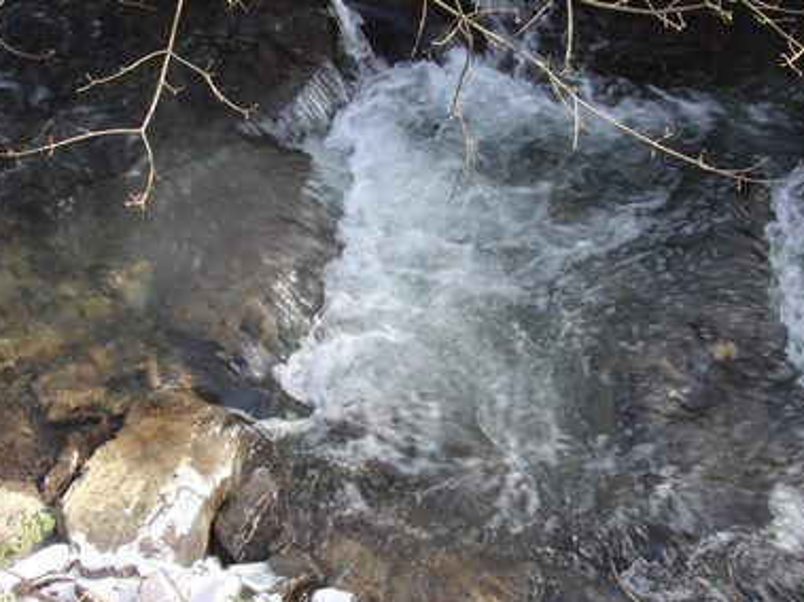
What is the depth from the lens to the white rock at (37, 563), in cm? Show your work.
Opposite edges: (13, 574), (75, 551)
Real size across the line of sight ≈ 28.2 cm
Size in the image = √((75 - 13)² + (574 - 551)²) = 66 px
Focal length ≈ 800 px
Distance from the camera = focal length × real size / size in the image = 800 × 28.2 / 66 = 341.8 cm
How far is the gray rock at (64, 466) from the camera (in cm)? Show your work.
Opposite edges: (84, 435), (45, 501)
Real size across the line of sight ≈ 37.6 cm
Size in the image = √((84 - 45)² + (501 - 435)²) = 77 px
Distance from the camera = focal length × real size / size in the image = 800 × 37.6 / 77 = 390.6 cm
